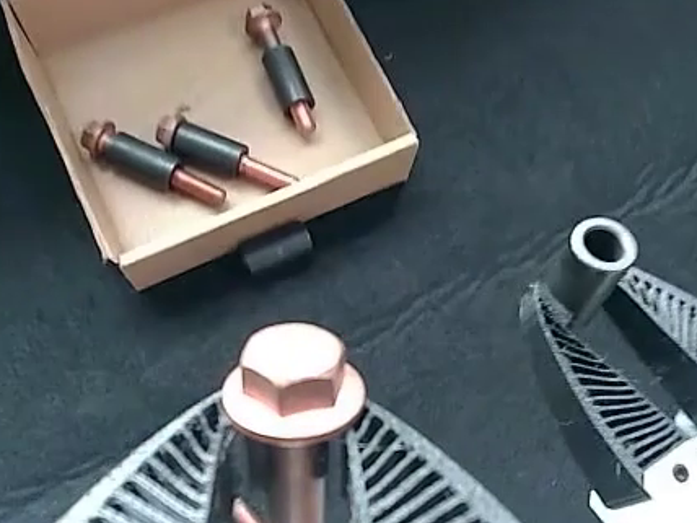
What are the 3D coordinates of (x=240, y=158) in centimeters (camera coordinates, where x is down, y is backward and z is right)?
(-5.2, -38.1, -5.5)

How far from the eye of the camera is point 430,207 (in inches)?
15.65

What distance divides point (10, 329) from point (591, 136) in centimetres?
32.4

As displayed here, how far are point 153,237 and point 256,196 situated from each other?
5.6cm

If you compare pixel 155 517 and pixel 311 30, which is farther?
pixel 311 30

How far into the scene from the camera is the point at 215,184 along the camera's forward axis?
387 mm

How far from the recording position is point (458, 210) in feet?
1.307

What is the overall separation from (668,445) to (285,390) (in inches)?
5.39

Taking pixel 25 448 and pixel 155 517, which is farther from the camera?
pixel 25 448

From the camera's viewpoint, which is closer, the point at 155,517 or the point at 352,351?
the point at 155,517

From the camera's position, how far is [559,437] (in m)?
0.355

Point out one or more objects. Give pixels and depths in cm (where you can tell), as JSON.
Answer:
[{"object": "sleeve", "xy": [601, 254]}, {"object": "copper bolt", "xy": [290, 491], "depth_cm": 12.4}]

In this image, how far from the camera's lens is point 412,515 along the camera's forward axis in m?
0.097

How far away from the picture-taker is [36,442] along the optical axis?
0.331m

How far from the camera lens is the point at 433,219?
1.296 ft

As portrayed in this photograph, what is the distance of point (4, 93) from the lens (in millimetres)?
399

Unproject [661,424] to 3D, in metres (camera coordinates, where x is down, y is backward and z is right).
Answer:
(0.046, -0.209, 0.089)

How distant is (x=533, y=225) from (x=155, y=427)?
22.0cm
